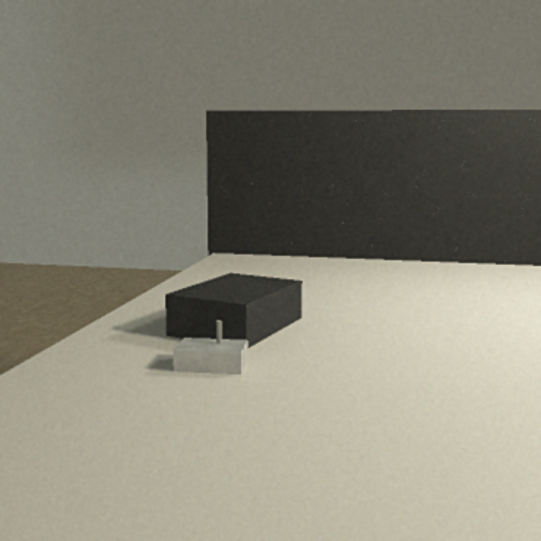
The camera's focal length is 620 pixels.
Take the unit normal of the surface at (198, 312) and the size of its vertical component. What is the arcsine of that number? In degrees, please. 0°
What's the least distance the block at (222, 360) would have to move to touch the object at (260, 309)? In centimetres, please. 3 cm
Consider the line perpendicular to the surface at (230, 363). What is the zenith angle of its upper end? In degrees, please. 90°
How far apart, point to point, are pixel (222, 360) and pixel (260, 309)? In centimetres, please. 11 cm
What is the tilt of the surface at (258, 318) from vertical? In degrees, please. 0°
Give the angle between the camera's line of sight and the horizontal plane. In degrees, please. 11°
